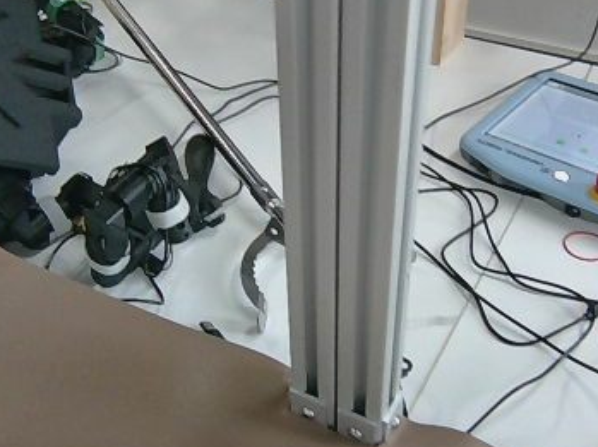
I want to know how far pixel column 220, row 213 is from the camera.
32.5 inches.

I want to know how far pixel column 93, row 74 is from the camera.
44.0 inches.

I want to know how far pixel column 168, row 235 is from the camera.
29.2 inches.

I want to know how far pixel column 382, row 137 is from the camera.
13.2 inches.

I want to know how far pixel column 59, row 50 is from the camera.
34.4 inches.

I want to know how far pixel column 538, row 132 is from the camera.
36.0 inches.

